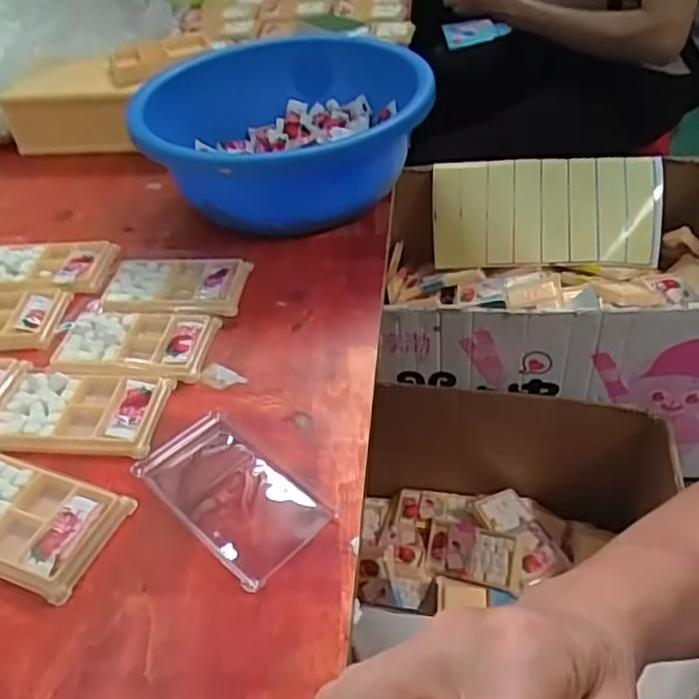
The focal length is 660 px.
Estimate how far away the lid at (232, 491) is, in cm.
46.1
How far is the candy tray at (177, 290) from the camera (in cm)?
64.1
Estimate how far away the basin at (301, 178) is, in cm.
72.2
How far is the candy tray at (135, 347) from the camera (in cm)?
58.3
